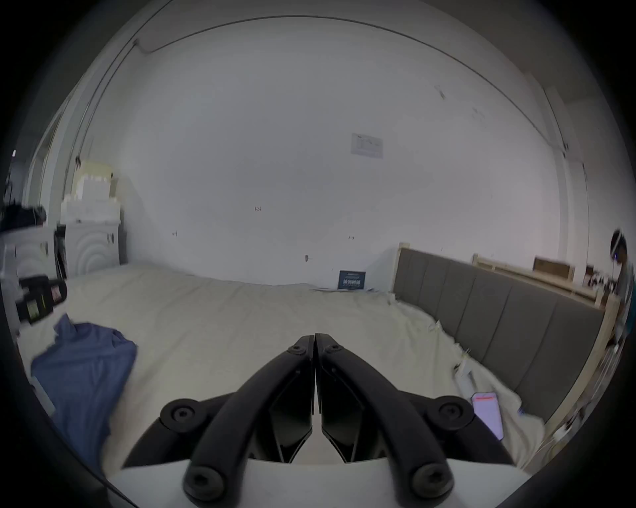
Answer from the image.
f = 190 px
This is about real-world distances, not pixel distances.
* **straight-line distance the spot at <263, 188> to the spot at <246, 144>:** 0.337 m.
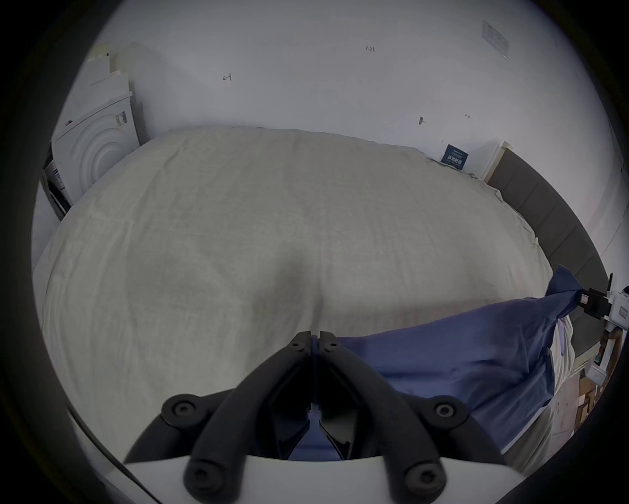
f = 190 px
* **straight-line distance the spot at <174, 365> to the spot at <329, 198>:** 0.381 m.
